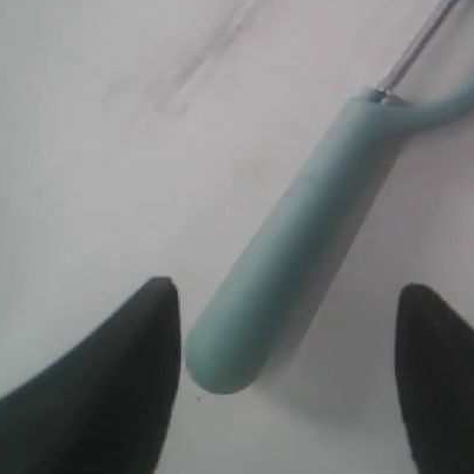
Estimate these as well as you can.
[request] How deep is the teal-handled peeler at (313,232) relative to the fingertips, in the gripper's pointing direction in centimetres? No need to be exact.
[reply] 5 centimeters.
